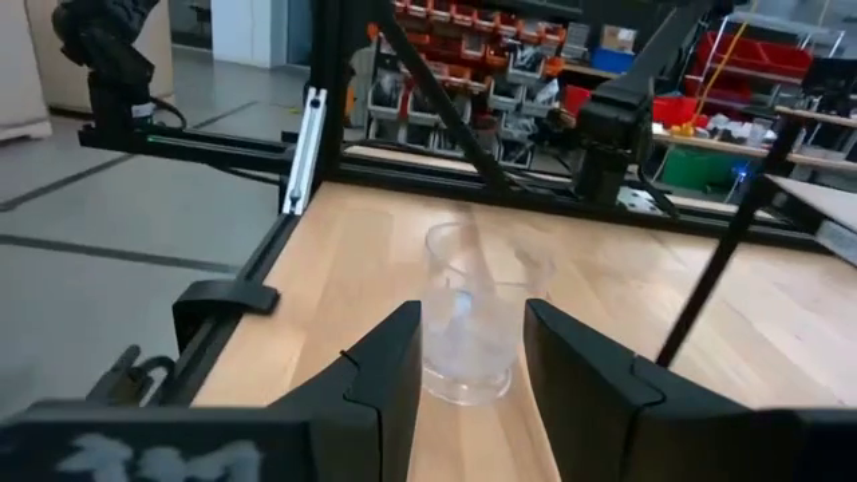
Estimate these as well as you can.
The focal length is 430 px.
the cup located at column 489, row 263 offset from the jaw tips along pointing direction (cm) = 27.8
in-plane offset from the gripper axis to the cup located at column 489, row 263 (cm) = right: 4.4, down: 10.5
